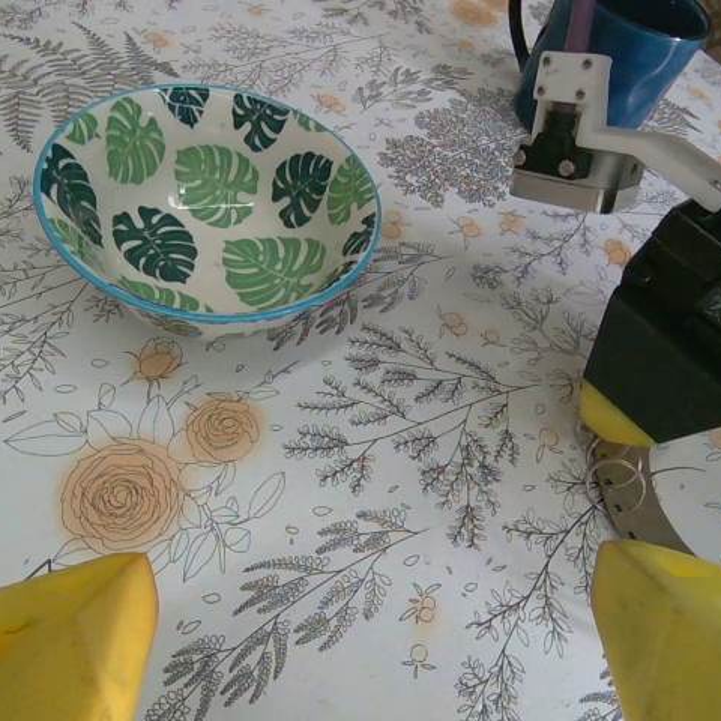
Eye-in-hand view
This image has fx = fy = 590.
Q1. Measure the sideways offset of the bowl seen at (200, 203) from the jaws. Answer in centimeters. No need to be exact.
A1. I'd say 8 cm left.

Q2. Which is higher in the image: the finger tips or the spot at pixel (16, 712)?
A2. The finger tips are higher in the image.

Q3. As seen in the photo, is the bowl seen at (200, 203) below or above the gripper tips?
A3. In the photo, the bowl seen at (200, 203) is above the gripper tips.

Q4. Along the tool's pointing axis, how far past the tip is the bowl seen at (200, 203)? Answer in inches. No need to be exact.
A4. Approx. 8 in.

